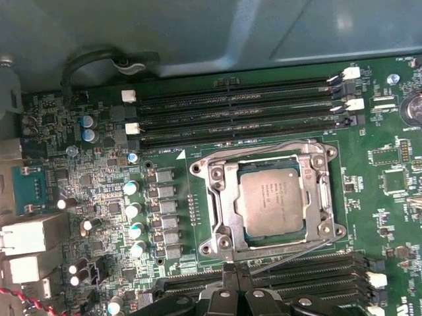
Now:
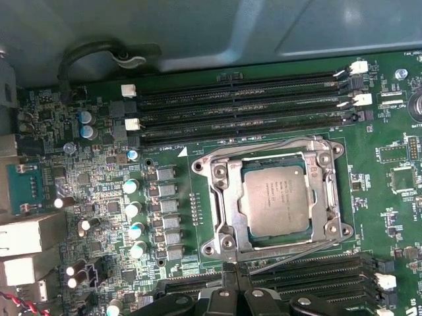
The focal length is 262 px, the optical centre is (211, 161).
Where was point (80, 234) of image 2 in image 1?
[82, 234]
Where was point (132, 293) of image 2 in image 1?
[132, 291]
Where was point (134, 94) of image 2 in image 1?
[134, 99]
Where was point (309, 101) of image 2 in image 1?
[303, 105]
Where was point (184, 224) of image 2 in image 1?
[183, 225]
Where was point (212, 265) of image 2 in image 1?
[209, 264]
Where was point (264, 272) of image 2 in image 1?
[260, 271]
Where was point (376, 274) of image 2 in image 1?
[367, 273]
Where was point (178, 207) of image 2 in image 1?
[176, 208]
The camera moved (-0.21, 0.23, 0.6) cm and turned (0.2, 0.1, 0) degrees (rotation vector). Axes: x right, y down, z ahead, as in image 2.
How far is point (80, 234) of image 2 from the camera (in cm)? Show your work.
In image 1: (82, 234)
Lens distortion: small
Corrected for the turn = (82, 234) rotated by (-0.2, -0.1, 0) degrees = (81, 235)
Shift in x = 81 - 80 = 1 px, too small to triangulate
Depth by eye ≈ 16.6 cm
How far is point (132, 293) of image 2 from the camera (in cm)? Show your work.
In image 1: (132, 291)
Lens distortion: small
Corrected for the turn = (132, 291) rotated by (-0.2, -0.1, 0) degrees = (131, 292)
Shift in x = 131 - 132 = -1 px, too small to triangulate
Depth by eye ≈ 17.0 cm
